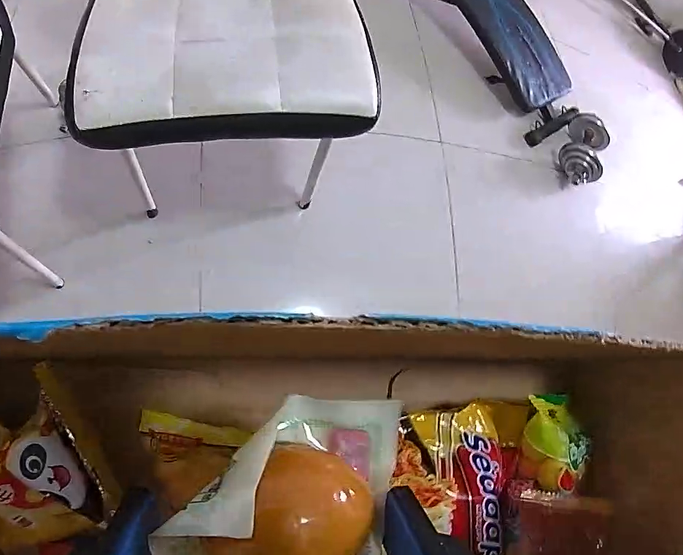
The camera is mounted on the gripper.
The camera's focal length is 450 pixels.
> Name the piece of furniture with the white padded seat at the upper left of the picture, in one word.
Chair
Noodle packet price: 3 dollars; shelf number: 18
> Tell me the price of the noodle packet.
The noodle packet costs 3 dollars.
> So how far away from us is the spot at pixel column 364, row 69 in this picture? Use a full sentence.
The spot at pixel column 364, row 69 appears at a camera distance of 59 cm.
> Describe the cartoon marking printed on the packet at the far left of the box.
A panda-like face
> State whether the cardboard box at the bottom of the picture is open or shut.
The cardboard box is open.
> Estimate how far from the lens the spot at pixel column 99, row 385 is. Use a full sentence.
In camera coordinates, the spot at pixel column 99, row 385 has a depth of 17 cm.
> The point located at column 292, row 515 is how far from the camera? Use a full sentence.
From where the picture was taken, the point located at column 292, row 515 is about 9 cm away.
